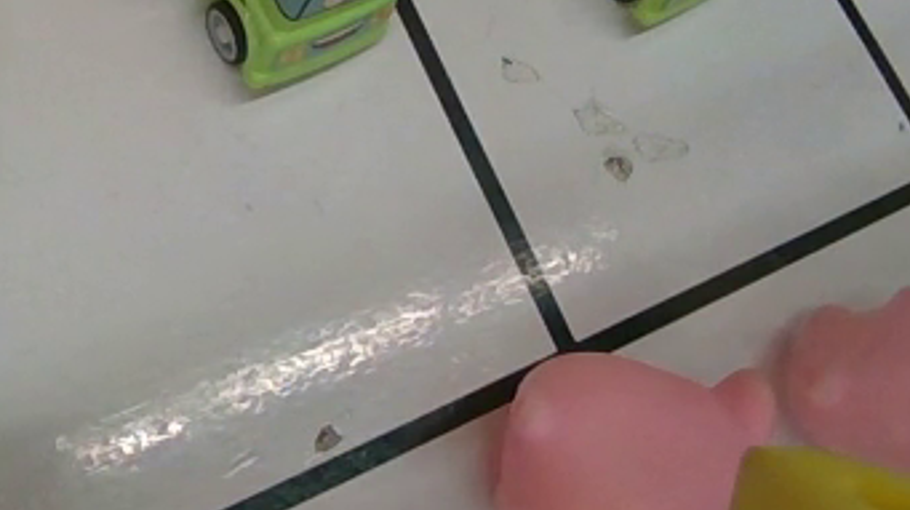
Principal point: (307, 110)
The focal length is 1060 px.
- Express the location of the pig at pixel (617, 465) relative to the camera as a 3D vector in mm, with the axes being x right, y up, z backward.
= (44, -50, -148)
